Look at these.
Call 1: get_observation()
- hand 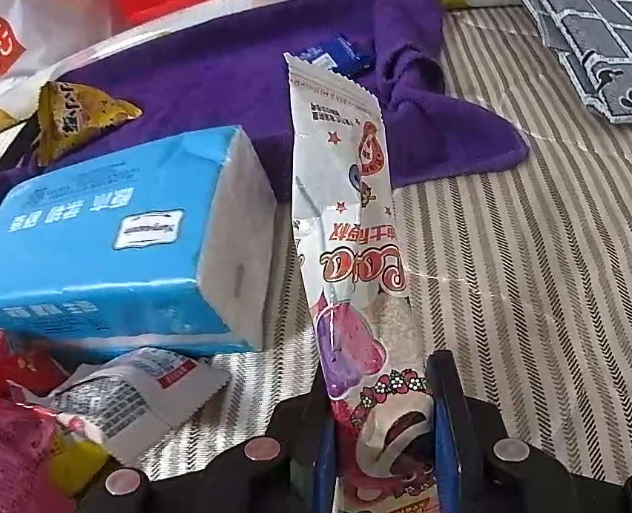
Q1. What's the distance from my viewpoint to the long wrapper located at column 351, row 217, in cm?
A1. ~9.6 cm

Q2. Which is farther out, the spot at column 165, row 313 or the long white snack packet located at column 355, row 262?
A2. The spot at column 165, row 313

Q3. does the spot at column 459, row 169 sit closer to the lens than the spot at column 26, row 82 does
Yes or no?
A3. Yes

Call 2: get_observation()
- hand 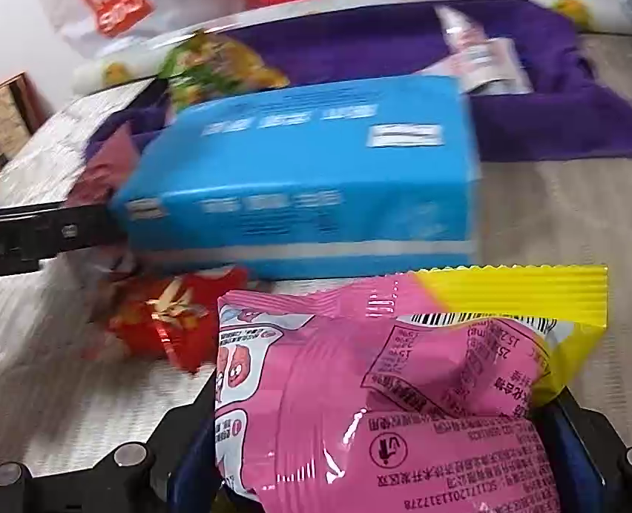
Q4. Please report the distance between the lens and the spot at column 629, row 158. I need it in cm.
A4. ~21.1 cm

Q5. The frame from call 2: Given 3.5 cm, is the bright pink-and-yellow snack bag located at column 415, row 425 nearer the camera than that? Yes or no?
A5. No

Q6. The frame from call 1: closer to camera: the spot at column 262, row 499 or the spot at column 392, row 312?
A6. The spot at column 262, row 499

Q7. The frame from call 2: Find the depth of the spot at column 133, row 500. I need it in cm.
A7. ~6.8 cm

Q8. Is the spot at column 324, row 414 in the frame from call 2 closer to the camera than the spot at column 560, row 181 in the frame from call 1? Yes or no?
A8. Yes

